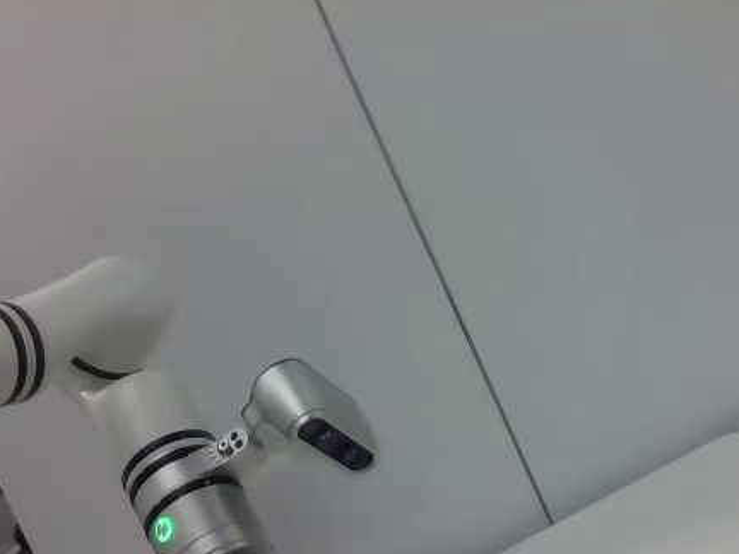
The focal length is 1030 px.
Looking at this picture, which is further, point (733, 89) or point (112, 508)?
point (733, 89)

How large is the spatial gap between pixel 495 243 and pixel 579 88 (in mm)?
159

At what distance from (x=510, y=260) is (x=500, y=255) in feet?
0.03

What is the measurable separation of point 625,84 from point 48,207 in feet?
1.64

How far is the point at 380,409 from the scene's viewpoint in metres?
0.87

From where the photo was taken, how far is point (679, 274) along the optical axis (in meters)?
0.92

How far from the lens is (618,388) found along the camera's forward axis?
0.91m

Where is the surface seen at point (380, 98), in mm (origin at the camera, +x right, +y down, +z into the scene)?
(10, -150, 883)

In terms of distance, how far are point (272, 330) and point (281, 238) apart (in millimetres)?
76

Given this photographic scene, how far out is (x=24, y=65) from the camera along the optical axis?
83.5 cm

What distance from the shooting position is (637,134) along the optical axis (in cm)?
92.3

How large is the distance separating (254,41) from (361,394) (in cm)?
30.2

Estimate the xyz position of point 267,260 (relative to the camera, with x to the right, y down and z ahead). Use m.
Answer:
(-0.083, -0.013, 0.858)

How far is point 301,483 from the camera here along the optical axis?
2.798 feet

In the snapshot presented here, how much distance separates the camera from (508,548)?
87.9 cm

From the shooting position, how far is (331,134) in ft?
2.87

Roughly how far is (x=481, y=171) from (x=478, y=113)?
0.164 ft

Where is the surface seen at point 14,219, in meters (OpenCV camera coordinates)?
(-0.271, -0.043, 0.827)

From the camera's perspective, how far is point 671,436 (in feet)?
2.99
